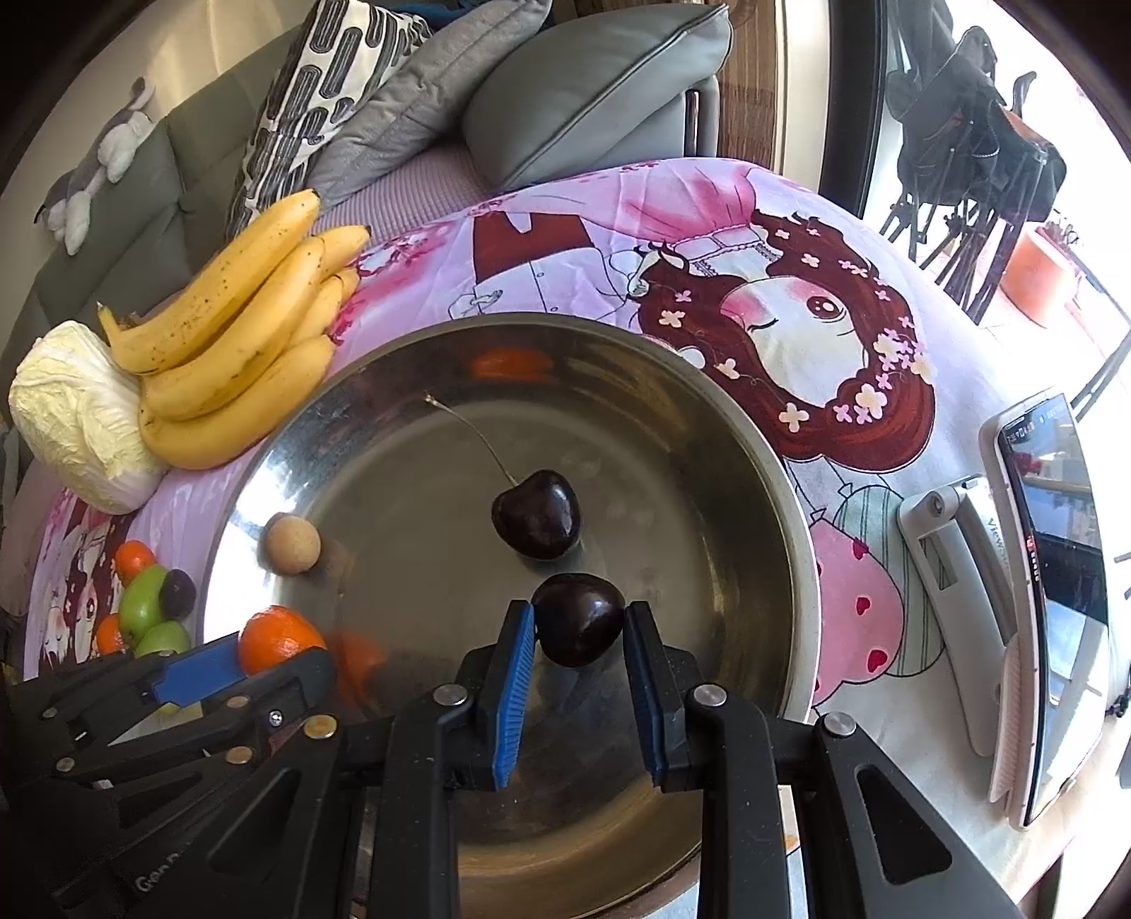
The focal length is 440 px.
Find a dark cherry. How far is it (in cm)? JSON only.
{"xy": [579, 611], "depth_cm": 11.9}
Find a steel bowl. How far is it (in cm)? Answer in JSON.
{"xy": [693, 518], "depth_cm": 14.8}
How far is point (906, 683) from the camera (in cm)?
10.9
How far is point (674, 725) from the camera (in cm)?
7.0
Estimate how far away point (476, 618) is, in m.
0.153
